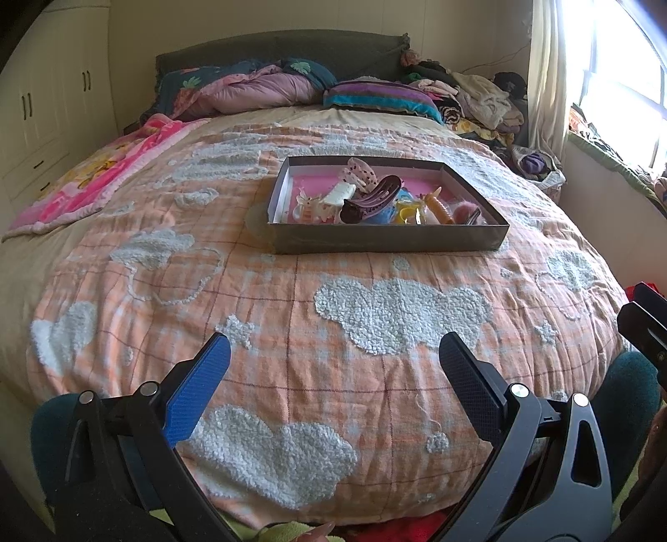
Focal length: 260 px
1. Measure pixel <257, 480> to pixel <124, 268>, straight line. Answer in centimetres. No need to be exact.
28 centimetres
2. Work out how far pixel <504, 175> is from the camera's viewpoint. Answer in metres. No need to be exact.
0.56 metres
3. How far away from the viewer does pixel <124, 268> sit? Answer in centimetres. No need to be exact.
25 centimetres
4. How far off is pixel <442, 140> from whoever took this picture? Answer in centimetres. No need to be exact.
72 centimetres
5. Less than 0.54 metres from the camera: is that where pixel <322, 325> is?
yes
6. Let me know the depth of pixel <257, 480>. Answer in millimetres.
133 millimetres
